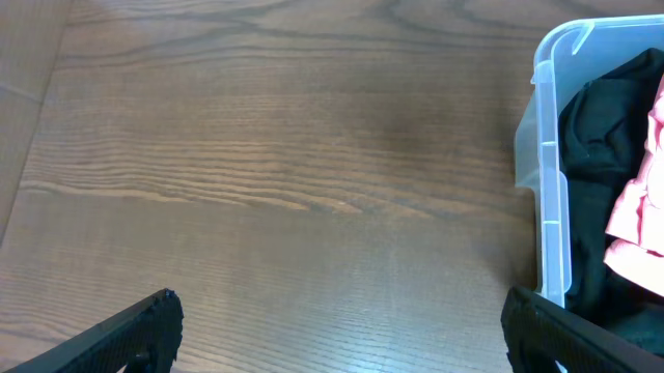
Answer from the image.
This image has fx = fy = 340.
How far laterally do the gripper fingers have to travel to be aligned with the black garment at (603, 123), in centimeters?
Right 20.2 centimeters.

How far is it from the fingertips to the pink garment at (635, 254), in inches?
9.6 inches.

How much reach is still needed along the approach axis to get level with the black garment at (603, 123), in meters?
0.176 meters.

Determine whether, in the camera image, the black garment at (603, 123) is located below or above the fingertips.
Above.

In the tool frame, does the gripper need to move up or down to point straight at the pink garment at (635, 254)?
Down.

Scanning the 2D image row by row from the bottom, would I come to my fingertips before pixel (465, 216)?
Yes.

